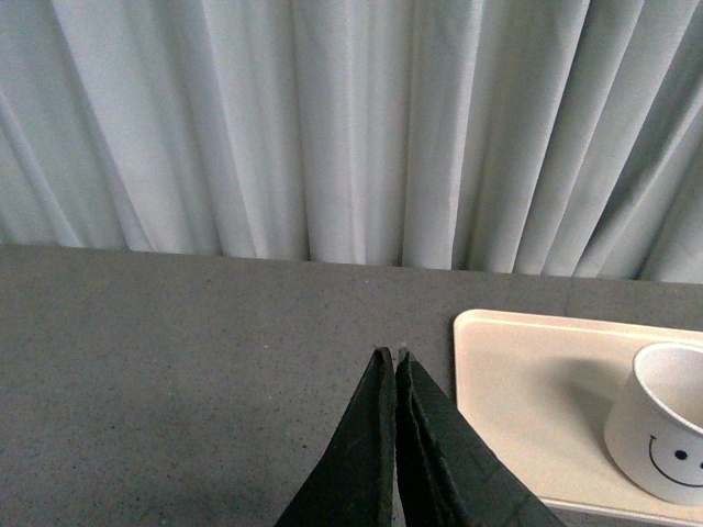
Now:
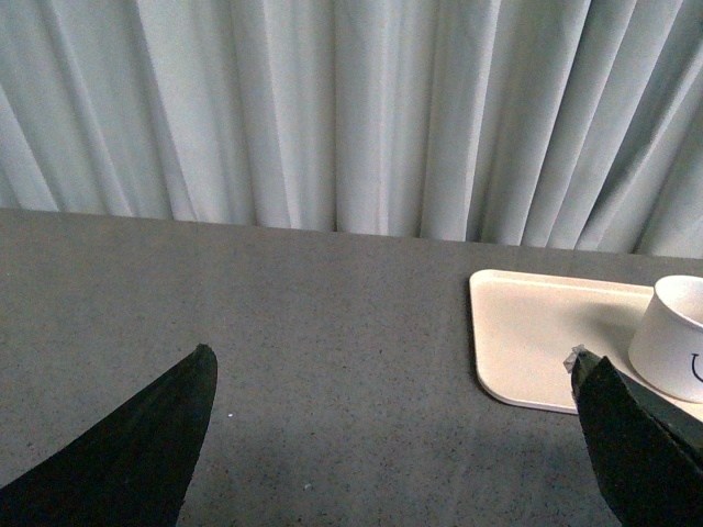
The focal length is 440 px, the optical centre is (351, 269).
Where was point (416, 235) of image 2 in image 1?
[397, 263]
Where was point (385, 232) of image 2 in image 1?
[361, 260]
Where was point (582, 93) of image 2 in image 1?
[581, 107]
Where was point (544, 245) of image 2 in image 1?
[539, 272]
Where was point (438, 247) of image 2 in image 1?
[421, 278]
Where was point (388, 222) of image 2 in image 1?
[364, 249]
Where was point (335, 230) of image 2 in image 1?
[308, 258]
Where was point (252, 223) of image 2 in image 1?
[216, 252]
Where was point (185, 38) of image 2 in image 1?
[120, 50]
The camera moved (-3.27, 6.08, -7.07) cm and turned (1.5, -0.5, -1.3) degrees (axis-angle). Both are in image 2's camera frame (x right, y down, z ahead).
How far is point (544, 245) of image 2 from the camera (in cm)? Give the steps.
Match in image 1: (539, 272)
Lens distortion: small
Corrected for the turn = (539, 272) rotated by (-1.5, 0.5, 1.3) degrees = (543, 288)
Disparity in y = 288 - 245 = 43 px
Pixels from centre = 288 - 269 = 19 px
Depth = (focal length × move down - pixels from centre × move ahead) / disparity = (440 × 6.08 - 19 × (-7.07)) / 43 = (2675.2 - (-134.33)) / 43 = 2809.53 / 43 = 65.3 cm
